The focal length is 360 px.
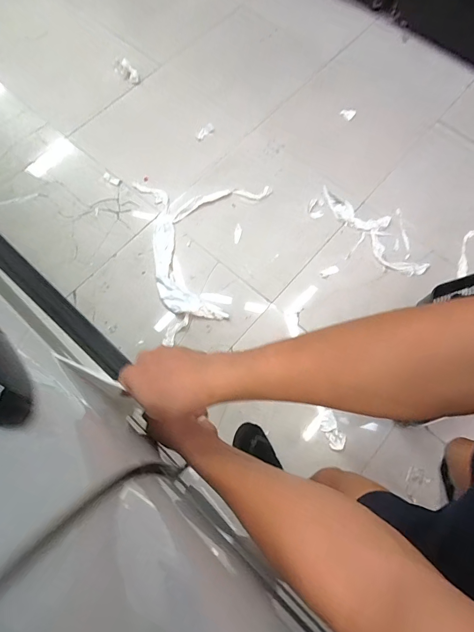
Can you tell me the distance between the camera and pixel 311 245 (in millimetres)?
1490

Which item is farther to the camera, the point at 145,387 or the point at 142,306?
the point at 142,306

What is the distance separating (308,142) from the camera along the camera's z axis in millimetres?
1689

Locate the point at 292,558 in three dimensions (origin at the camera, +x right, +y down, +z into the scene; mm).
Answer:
(42, 186, 276)

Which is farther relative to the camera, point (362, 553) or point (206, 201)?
point (206, 201)

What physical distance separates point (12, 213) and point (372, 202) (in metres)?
1.531

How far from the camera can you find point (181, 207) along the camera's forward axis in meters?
1.528

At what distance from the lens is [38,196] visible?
1.550m

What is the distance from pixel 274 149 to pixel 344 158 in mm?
338

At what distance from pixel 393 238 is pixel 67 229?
1.339 m

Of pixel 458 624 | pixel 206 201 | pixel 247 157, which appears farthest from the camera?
pixel 247 157

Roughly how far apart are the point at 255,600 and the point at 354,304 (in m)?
1.224

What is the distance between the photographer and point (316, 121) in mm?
1672

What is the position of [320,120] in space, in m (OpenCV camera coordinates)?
(0.387, -0.906, 1.671)

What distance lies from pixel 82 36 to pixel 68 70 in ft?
0.594

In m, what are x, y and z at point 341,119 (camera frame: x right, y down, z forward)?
(0.490, -0.921, 1.688)

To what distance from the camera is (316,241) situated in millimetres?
1498

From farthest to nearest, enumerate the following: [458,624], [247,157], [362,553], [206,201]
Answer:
[247,157]
[206,201]
[362,553]
[458,624]

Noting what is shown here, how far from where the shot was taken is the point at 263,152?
1.658 meters

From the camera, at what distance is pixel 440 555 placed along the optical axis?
0.456 metres

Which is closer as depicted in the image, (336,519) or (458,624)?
(458,624)

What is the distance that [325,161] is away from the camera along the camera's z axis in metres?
1.685

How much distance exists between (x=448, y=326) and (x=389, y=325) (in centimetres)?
3.9
